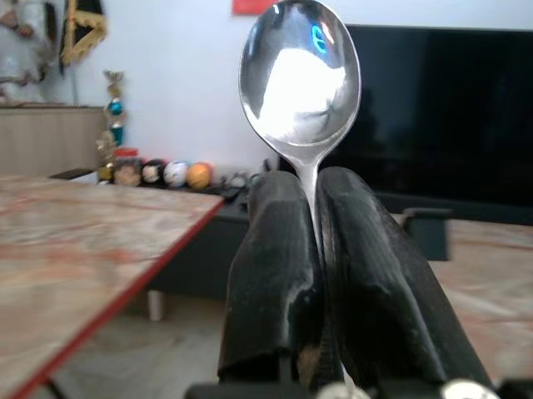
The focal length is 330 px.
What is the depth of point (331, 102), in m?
0.110
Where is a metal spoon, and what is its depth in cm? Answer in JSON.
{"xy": [301, 78], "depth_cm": 11.0}
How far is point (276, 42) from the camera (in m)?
0.108
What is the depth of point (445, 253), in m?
0.537
